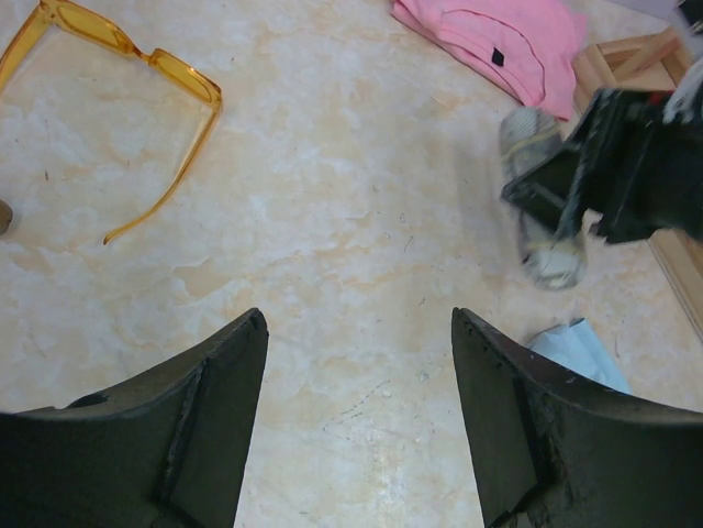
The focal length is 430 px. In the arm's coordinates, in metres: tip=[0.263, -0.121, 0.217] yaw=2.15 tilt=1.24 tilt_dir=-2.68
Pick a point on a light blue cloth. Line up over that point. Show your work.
Light blue cloth: at (572, 345)
Where the gripper would land: (275, 376)
Gap right in the image ≈ 0.294 m
Gap up in the image ≈ 0.040 m
Image right, in the arm's axes = (cos(yaw), sin(yaw)) = (cos(2.15), sin(2.15)) = (-0.547, 0.837)
Image up, in the arm's axes = (-sin(yaw), cos(yaw)) = (-0.837, -0.547)
Move = gap right * image right + gap up * image up = 0.294 * (-0.547, 0.837) + 0.040 * (-0.837, -0.547) = (-0.194, 0.224) m
Goal = tip + move = (0.263, -0.121) + (-0.194, 0.224) = (0.069, 0.103) m
Length of the move = sqrt((-0.194)^2 + 0.224^2) = 0.296 m
Lined up already (within 0.02 m)? 0.296 >= 0.02, so no
